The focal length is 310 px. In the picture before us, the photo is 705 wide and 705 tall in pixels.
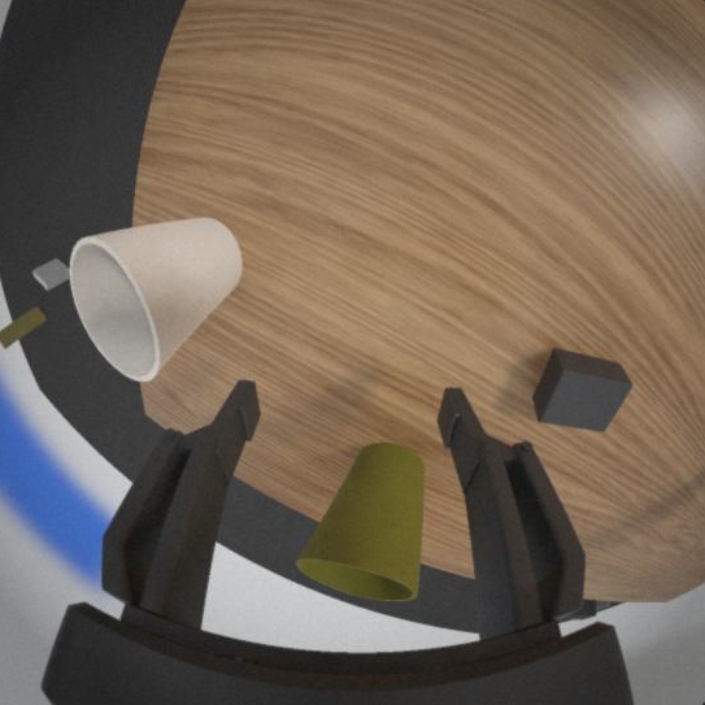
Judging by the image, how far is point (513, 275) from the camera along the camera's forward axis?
139 mm

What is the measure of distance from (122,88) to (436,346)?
1.486m

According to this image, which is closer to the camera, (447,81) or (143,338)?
(447,81)

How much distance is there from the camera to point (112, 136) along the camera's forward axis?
0.785 meters

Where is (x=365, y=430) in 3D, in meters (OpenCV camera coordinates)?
(0.010, 0.059, 0.230)

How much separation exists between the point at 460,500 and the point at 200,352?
10.32 inches

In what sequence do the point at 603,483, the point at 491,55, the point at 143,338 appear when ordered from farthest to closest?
the point at 603,483
the point at 143,338
the point at 491,55

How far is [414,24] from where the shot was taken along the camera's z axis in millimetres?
83

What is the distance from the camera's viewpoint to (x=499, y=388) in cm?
17.7

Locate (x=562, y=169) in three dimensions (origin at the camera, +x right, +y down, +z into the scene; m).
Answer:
(0.098, -0.085, 0.103)

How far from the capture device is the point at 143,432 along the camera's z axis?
2057mm

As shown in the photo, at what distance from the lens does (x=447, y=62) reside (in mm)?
92

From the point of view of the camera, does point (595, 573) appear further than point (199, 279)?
Yes

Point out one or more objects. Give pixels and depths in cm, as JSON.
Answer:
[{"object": "cup", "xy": [373, 527], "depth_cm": 16.2}, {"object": "block", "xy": [581, 391], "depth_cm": 13.4}]

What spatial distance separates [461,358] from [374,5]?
20.0 cm

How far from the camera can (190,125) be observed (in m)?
0.137

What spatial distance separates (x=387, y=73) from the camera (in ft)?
0.336

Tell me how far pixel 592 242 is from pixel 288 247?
16.4 cm
